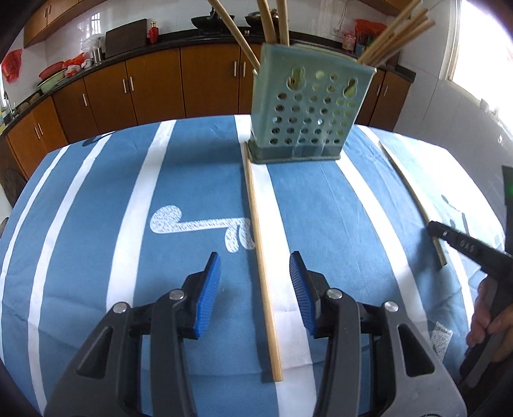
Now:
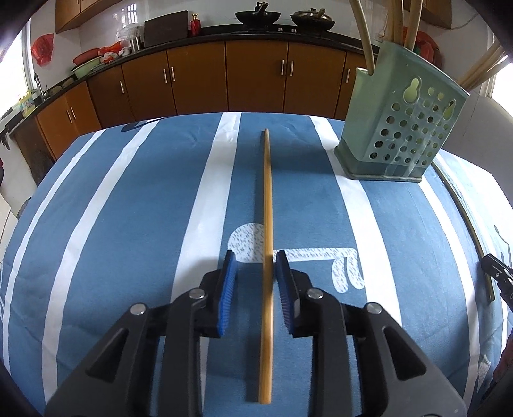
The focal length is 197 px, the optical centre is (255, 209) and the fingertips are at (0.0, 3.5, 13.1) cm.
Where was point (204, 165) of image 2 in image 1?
[140, 167]
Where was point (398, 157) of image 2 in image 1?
[301, 139]
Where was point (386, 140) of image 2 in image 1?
[282, 126]
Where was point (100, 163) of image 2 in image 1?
[67, 175]
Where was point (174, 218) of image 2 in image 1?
[118, 209]
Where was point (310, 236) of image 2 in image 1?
[212, 211]
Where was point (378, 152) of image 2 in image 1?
[278, 138]
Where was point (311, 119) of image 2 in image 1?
[235, 118]
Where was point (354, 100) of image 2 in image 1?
[253, 96]
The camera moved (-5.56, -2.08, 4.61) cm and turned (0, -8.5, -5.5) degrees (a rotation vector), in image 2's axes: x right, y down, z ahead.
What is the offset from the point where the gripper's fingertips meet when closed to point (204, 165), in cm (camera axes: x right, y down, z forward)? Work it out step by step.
In image 1: (140, 167)
Lens distortion: too large to triangulate
Depth by eye: about 19.1 cm
Right of the camera: about -5.2 cm
Down from the camera: about -4.4 cm
Offset = (right, down, depth) - fingertips = (-5.2, -4.4, 19.1) - (0.0, 3.5, 13.1) = (-5.2, -7.9, 6.0) cm
Between the fingers? no
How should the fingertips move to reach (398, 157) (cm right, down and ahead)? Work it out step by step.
In image 1: (301, 139)
Lens distortion: too large to triangulate
Depth by eye: about 16.3 cm
Right of the camera: about 15.1 cm
Down from the camera: about -5.5 cm
Offset = (right, down, depth) - fingertips = (15.1, -5.5, 16.3) - (0.0, 3.5, 13.1) = (15.1, -9.0, 3.2) cm
Between the fingers? no
